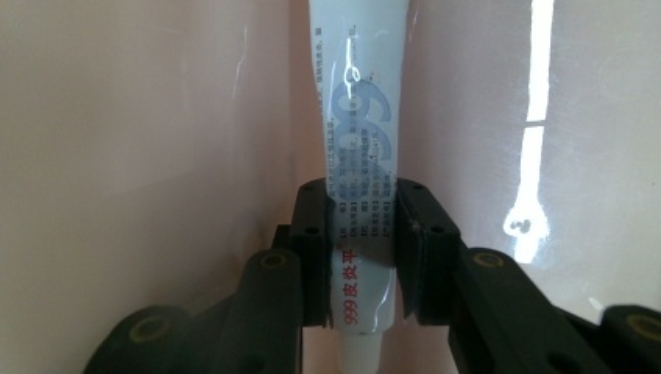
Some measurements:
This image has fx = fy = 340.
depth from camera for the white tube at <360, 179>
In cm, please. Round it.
Roughly 9 cm from the viewpoint.
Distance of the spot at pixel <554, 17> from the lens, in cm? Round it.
It's 10 cm away.
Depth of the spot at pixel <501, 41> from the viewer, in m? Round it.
0.11 m.
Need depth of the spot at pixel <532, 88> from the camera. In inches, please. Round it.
Approximately 4 in.
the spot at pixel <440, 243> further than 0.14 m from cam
No.
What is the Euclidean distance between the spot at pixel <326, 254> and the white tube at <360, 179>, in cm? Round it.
Just about 2 cm.
